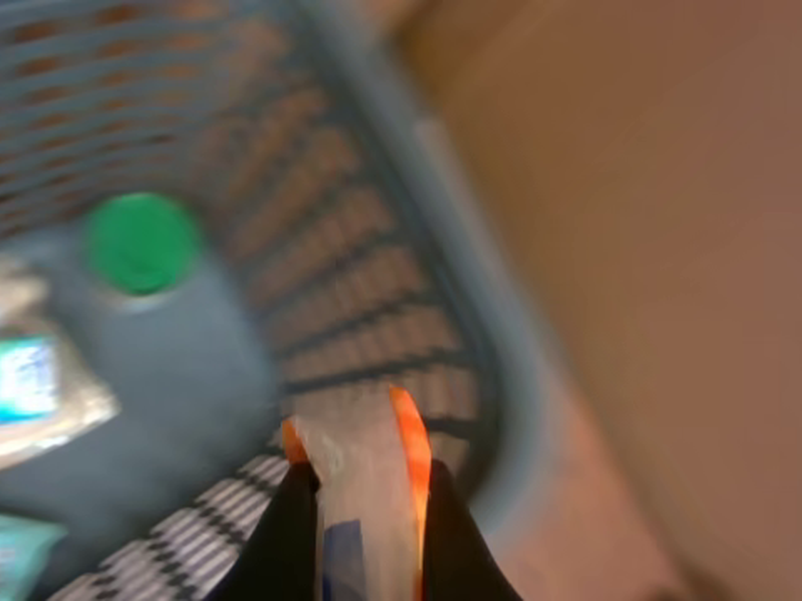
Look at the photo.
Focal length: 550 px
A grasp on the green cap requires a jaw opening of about 0.070 m.
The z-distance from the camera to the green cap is 0.356 m.
